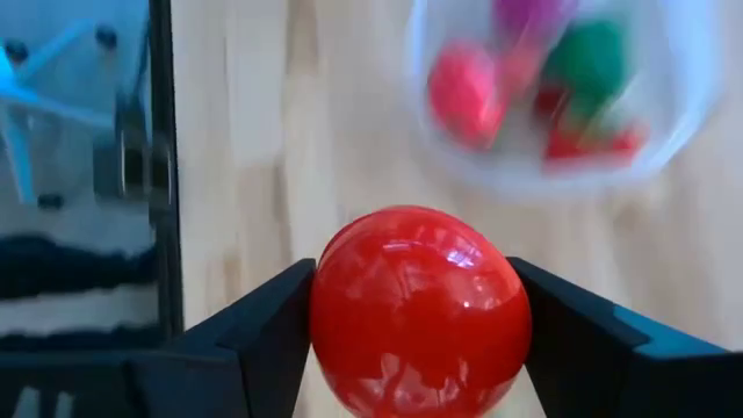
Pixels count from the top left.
How close are the fingertips to the shiny round red toy tomato at (422,317), distance-wise in centimeters? Answer in a sentence.
I estimate 3.2 cm.
